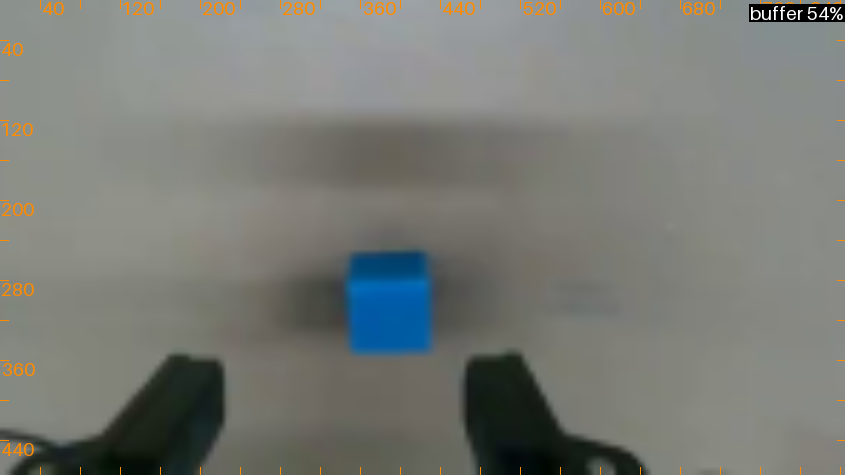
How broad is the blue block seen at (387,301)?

approximately 36mm

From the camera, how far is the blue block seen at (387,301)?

approximately 238mm

